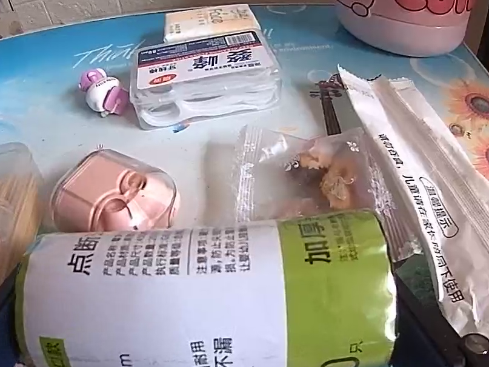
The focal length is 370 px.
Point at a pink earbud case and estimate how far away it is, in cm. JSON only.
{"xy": [114, 200], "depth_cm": 12.6}
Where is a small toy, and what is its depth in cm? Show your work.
Location: (102, 91)
Edge pixels: (87, 105), (119, 81)
Size in pixels = sqrt((119 - 87)^2 + (105 - 81)^2) = 40 px
Physical size ≈ 2.3 cm
Distance from the camera = focal length * physical size / size in pixels = 370 * 2.3 / 40 = 21.3 cm
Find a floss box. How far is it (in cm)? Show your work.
Location: (208, 85)
Edge pixels: (129, 91), (279, 66)
Size in pixels = sqrt((279 - 129)^2 + (91 - 66)^2) = 152 px
Physical size ≈ 7.6 cm
Distance from the camera = focal length * physical size / size in pixels = 370 * 7.6 / 152 = 18.5 cm
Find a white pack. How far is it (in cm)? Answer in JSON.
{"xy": [211, 21], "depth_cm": 23.4}
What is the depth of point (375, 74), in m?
0.21
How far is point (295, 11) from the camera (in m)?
0.28
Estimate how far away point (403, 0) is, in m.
0.18
